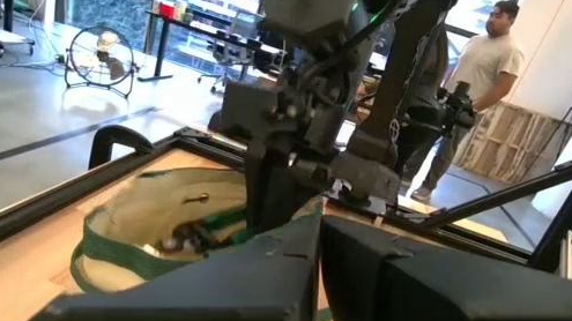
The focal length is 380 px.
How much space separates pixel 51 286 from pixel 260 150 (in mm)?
238

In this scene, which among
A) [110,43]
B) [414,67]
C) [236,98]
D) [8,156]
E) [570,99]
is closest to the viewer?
[236,98]

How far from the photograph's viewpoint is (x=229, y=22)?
14.693 feet

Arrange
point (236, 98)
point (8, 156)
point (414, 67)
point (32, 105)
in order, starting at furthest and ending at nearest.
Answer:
point (32, 105) → point (8, 156) → point (414, 67) → point (236, 98)

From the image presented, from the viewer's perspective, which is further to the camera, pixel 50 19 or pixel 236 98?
pixel 50 19

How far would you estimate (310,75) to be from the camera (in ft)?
0.926

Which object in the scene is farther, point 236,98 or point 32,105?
point 32,105

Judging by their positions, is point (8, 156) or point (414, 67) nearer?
point (414, 67)

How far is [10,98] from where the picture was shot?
2866 mm

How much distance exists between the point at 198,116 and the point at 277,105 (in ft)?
12.352

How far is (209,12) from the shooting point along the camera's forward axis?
4493 mm

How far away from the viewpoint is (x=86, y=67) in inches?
144.11

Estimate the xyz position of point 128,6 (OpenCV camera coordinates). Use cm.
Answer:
(-195.6, -191.9, 466.8)

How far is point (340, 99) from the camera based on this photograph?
0.296 meters

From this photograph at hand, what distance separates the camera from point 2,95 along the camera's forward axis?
288.8 centimetres

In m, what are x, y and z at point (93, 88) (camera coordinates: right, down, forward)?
(-1.906, -0.712, 3.690)

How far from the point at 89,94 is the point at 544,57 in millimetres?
4749

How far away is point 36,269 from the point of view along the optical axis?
35.8 centimetres

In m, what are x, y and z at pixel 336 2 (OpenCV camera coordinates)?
(0.034, -0.104, 0.249)

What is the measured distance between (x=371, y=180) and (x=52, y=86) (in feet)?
12.800

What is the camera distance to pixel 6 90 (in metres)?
2.974

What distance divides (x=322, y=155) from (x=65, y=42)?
493.0cm

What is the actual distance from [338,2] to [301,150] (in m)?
0.113
